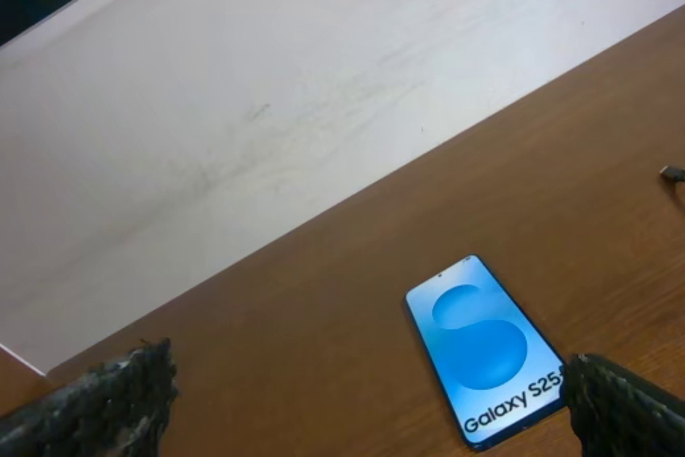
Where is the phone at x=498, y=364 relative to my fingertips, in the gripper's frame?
Right: 80 mm, down: 137 mm and forward: 141 mm
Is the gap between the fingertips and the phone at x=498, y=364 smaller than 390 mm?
Yes
